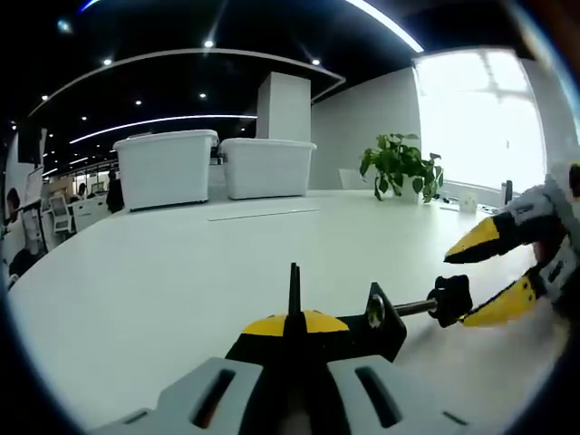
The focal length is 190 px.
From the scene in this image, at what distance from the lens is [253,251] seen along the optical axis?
0.826 feet

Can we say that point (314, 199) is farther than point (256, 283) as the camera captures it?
Yes

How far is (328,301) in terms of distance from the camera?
0.486ft

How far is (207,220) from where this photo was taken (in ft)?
1.374

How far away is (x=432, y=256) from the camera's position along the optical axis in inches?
8.53

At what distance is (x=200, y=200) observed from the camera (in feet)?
2.197

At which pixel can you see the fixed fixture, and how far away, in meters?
(386, 328), 0.076 meters

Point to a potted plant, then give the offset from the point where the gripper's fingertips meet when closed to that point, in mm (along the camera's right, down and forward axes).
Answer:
[399, 167], offset (441, -277, 573)

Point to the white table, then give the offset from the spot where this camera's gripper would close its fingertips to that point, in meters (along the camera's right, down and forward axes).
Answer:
[164,272], offset (-0.149, 0.009, 0.052)

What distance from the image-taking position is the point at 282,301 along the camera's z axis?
149 millimetres

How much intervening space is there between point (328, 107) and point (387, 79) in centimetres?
164.9

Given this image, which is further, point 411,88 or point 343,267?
point 411,88

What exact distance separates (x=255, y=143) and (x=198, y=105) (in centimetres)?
442.6

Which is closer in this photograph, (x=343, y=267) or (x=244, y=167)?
(x=343, y=267)

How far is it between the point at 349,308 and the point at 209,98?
478.8 centimetres

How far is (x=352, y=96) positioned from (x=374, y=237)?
365.6cm

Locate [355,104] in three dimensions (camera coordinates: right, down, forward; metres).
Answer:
(1.102, -2.120, 2.888)

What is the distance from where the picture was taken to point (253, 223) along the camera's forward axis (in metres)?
0.393

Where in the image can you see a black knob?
(450, 299)

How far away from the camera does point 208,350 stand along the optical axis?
90 mm

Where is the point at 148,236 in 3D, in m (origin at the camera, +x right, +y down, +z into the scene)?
(-0.290, 0.030, 0.292)
